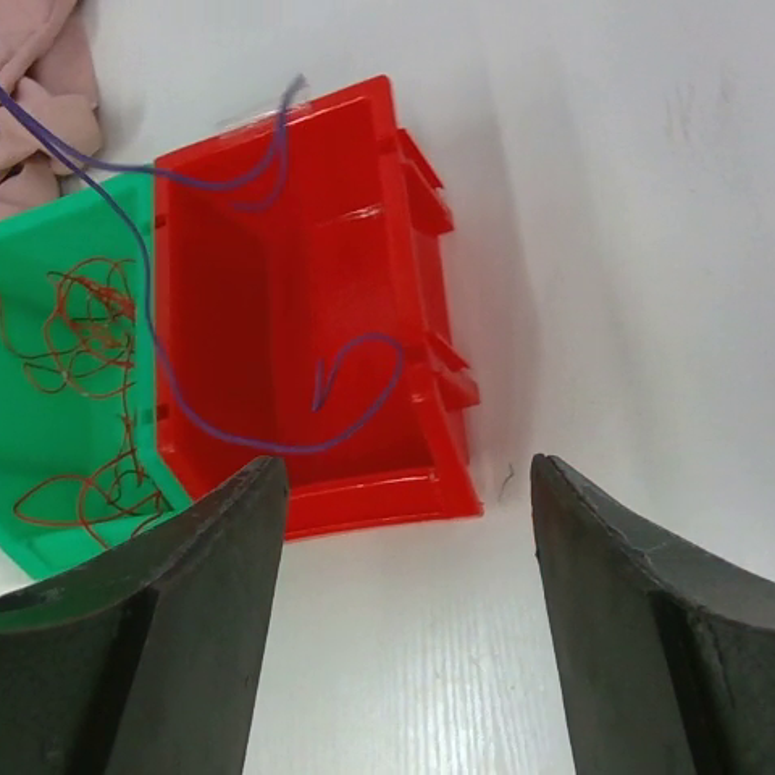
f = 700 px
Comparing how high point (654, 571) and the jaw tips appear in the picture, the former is lower.
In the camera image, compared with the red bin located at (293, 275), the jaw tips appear lower.
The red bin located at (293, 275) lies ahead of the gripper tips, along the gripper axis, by 20 centimeters.
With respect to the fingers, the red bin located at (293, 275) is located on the left.
